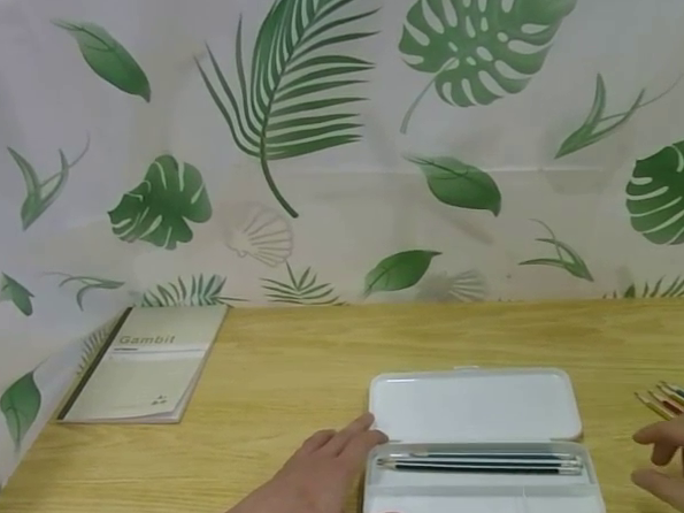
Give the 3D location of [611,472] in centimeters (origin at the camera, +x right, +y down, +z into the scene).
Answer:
(23.6, 21.0, 50.6)

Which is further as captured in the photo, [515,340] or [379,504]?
[515,340]

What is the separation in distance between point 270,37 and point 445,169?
0.217 metres

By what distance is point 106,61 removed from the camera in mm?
537

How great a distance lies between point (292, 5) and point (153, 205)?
0.999 ft

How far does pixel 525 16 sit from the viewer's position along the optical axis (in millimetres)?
510

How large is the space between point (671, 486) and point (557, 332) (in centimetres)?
27.6

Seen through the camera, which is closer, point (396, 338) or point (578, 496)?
point (578, 496)

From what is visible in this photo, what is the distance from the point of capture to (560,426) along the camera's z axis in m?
0.544

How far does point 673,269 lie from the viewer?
26.88 inches

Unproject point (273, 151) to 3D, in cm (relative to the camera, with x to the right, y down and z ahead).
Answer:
(-7.1, -11.9, 62.3)

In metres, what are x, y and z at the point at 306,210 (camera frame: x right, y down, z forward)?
(-0.040, -0.057, 0.674)

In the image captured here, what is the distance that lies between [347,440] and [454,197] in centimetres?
29.8

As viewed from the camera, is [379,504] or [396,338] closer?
[379,504]

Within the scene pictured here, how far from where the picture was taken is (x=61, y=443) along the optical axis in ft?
2.089

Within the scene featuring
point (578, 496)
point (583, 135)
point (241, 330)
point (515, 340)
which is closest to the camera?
point (578, 496)

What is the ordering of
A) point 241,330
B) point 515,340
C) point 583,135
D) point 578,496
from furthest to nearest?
point 241,330 → point 515,340 → point 583,135 → point 578,496

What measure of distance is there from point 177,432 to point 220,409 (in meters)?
0.050

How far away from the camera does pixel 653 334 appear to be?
66.1 cm

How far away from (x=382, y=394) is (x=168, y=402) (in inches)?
9.46

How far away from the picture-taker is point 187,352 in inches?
28.84

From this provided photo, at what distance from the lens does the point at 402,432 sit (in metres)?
0.562

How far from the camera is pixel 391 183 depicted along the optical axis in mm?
636
